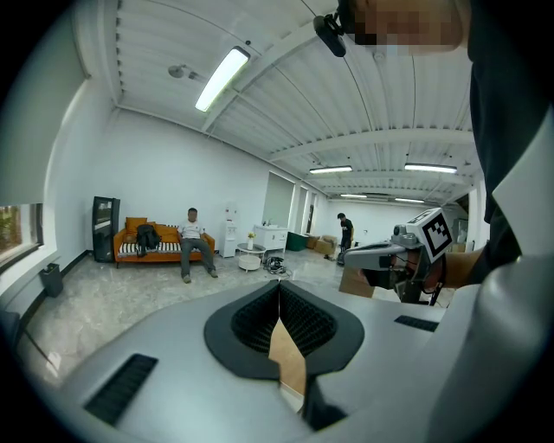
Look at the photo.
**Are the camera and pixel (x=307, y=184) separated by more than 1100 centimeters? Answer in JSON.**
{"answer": false}

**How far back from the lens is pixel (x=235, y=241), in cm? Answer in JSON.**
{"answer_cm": 307.4}

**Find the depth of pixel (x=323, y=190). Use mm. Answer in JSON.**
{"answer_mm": 5611}

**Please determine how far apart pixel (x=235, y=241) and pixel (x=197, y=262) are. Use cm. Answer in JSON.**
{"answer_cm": 98.5}

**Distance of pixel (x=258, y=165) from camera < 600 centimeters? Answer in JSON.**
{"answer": true}

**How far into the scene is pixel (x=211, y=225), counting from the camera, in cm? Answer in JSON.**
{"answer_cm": 295.3}

